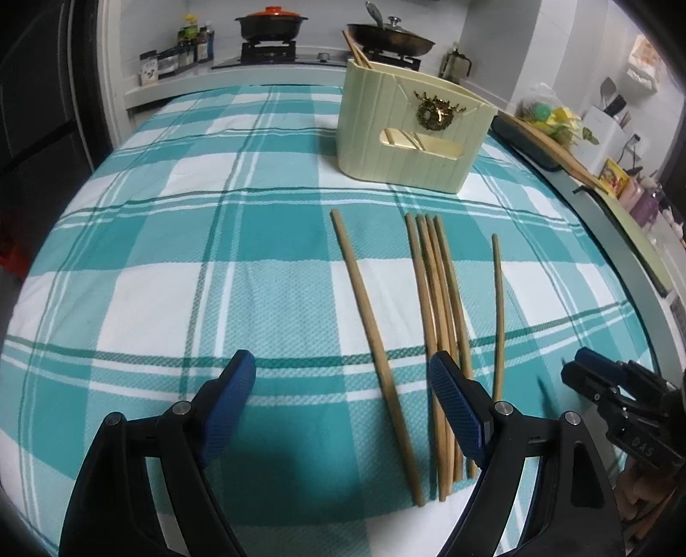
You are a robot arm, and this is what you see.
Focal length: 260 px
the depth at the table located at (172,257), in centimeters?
17.8
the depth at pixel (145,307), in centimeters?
14.9
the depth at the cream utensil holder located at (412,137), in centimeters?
23.3
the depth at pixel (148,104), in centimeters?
45.1
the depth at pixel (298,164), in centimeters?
27.8
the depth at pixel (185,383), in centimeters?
12.7
